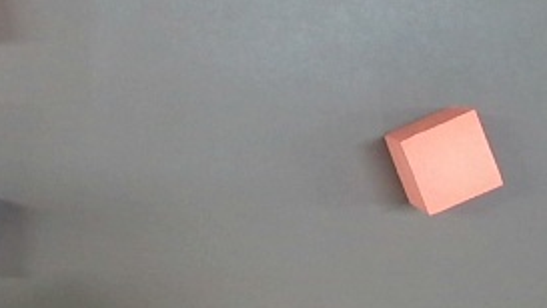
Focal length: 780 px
Quick one: is the orange cube under 40 millimeters wide? Answer: no
Depth to the orange cube, please. Answer: about 574 millimeters
